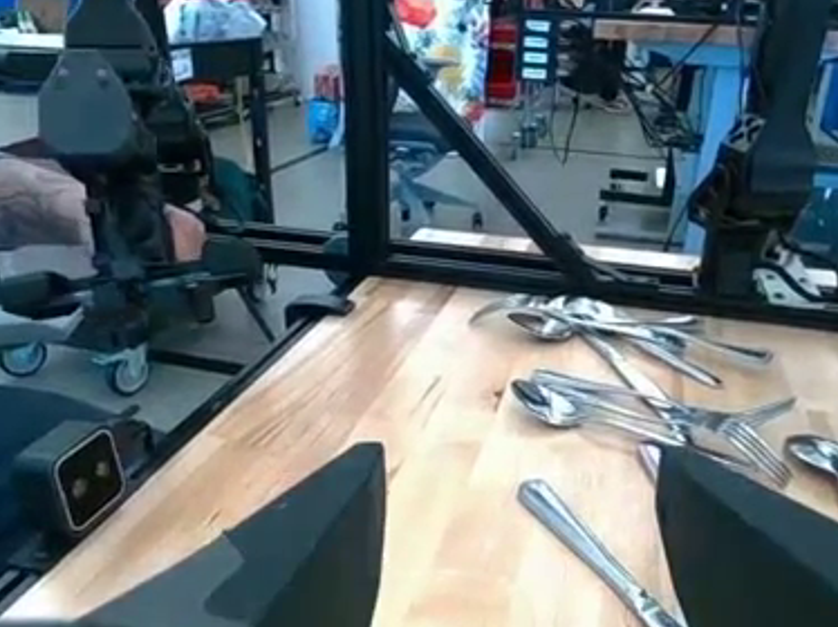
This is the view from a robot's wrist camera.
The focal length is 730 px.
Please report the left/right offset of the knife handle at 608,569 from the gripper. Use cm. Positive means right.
6.6
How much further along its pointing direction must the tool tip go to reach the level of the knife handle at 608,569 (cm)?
21.2
